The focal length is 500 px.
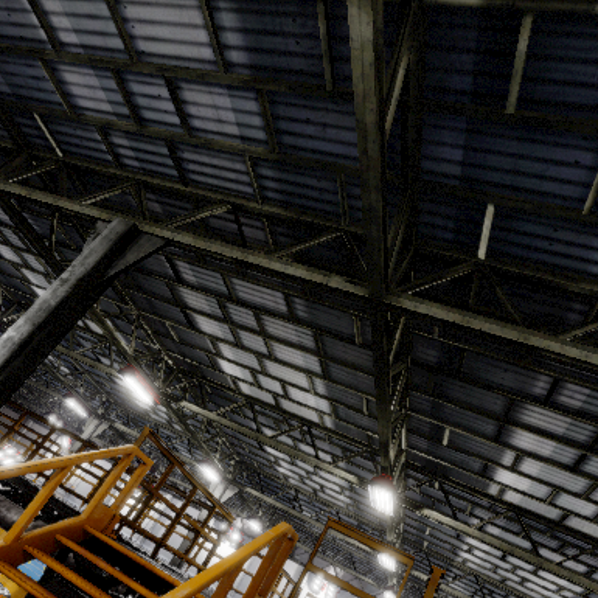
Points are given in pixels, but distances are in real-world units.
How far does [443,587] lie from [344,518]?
515 centimetres

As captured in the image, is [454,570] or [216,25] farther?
[454,570]

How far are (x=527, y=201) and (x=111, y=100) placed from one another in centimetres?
599

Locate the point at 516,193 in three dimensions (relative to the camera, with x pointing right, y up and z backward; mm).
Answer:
(2363, 1097, -5579)

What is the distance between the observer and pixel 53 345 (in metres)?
6.86

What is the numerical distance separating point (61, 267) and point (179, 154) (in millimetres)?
4837

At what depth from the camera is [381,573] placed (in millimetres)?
26243

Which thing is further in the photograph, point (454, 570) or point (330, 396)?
point (454, 570)

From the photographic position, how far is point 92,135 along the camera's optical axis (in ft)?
28.7

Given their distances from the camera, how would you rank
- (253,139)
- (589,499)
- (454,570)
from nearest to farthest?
(253,139) < (589,499) < (454,570)

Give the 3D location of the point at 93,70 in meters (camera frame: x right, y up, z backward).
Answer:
(-2.87, 3.11, -7.58)

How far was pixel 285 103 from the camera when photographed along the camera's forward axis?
630cm

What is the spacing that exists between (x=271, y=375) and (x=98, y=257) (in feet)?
20.3

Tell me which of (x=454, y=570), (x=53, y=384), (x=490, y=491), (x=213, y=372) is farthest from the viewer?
(x=53, y=384)

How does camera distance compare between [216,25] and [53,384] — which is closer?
[216,25]

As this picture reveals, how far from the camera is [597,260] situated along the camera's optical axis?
564 centimetres

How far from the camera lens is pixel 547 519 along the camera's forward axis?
1088 cm

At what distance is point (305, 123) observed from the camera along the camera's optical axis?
6.36 metres

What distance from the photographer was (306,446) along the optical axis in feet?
50.9

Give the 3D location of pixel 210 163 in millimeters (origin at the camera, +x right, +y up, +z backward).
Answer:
(-1305, 1926, -7770)

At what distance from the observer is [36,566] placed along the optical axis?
29107 millimetres

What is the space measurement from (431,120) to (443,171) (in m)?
0.61

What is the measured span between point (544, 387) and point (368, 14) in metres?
6.11
